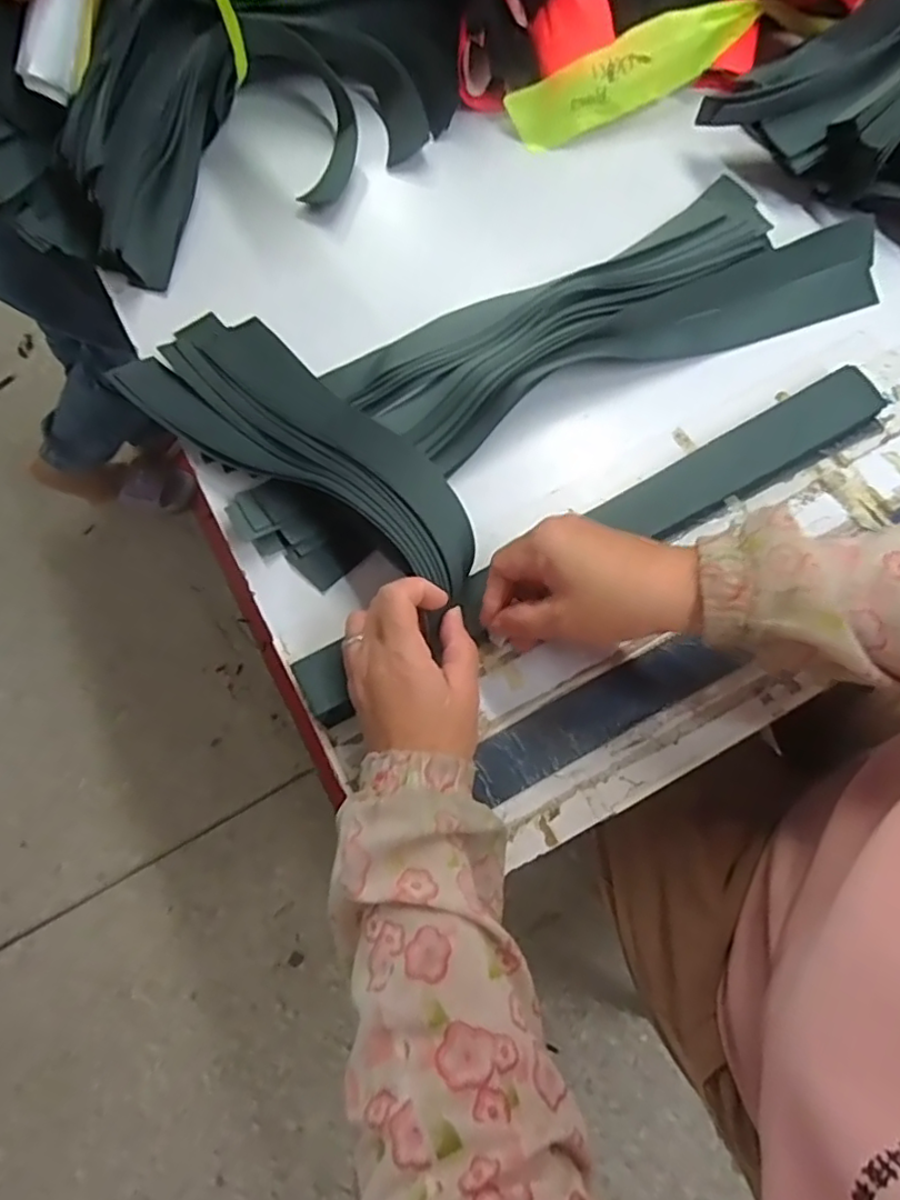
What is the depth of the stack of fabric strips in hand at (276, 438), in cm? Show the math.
Opposite edges: (163, 346), (471, 570)
True span ≈ 27.1 cm
Span in pixels = √((471 − 163)² + (570 − 346)²) = 381 px
Focal length ≈ 660 px
Distance from the camera = focal length × true span ÷ span in pixels = 660 × 27.1 ÷ 381 = 46.9 cm
